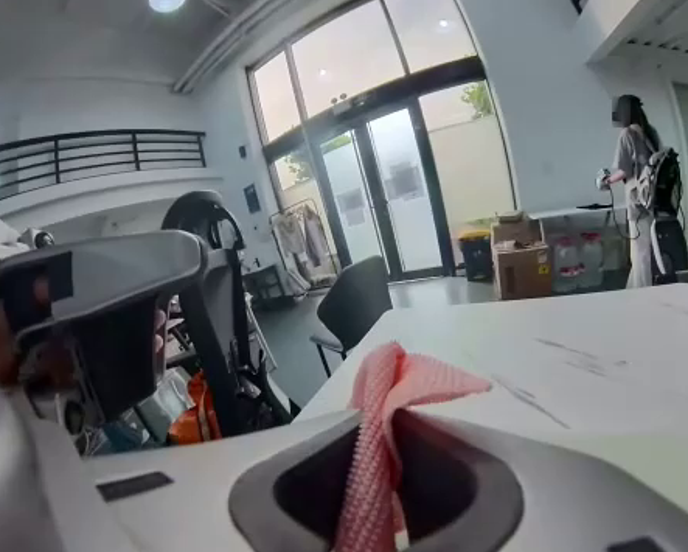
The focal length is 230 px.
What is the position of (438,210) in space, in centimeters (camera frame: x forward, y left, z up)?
(287.2, -121.8, 87.6)

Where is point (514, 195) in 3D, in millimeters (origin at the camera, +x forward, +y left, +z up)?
(2314, -2011, 1023)

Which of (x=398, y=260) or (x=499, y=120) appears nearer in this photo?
(x=499, y=120)

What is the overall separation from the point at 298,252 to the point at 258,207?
110.3cm

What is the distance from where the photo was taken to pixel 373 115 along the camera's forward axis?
2901 millimetres

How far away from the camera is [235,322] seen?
31.38 inches

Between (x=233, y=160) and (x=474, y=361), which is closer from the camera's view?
(x=474, y=361)

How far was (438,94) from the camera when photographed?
2443mm

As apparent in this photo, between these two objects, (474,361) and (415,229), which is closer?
(474,361)

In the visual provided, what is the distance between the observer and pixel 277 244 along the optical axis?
4000 mm

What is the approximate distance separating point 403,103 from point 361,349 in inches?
132.86

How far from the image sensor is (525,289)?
175.6 centimetres

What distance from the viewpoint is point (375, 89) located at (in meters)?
2.762

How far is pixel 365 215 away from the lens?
3427 mm

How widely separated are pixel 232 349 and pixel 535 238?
2577 millimetres

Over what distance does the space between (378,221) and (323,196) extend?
94.4cm

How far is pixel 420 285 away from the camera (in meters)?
3.054

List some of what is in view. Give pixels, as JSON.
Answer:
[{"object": "cloth", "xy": [382, 447]}]
